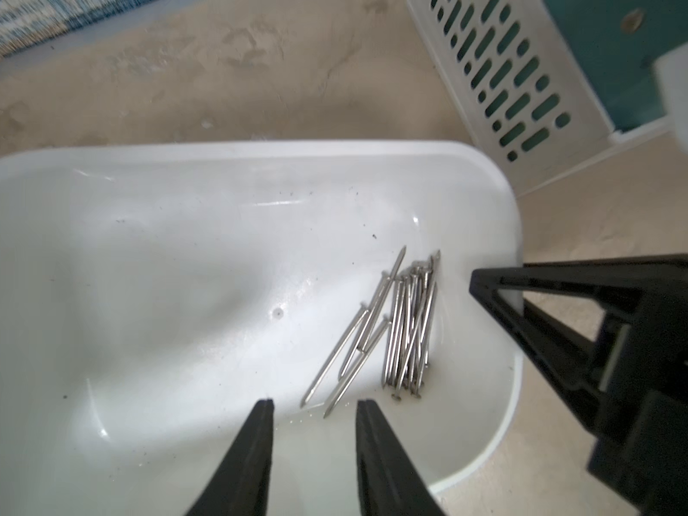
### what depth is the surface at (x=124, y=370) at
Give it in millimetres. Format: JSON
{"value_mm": 180}

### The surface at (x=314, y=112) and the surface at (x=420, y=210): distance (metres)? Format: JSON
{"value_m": 0.113}

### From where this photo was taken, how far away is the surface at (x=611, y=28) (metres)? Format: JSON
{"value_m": 0.146}

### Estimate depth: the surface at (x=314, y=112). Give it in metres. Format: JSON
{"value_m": 0.231}

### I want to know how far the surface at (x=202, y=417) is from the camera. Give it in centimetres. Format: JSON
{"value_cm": 19.1}

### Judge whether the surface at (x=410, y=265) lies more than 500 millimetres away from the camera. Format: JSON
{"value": false}

